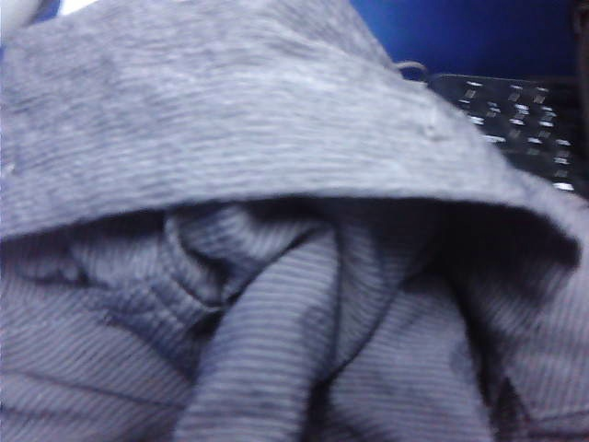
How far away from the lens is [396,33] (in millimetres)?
380
